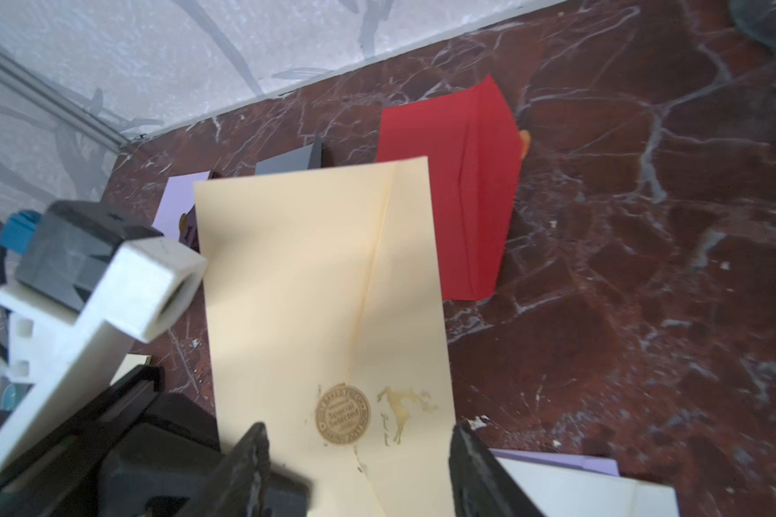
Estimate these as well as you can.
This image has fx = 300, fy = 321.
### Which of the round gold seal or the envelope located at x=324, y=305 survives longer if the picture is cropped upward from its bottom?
the envelope

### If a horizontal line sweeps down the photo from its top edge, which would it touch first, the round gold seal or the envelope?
the envelope

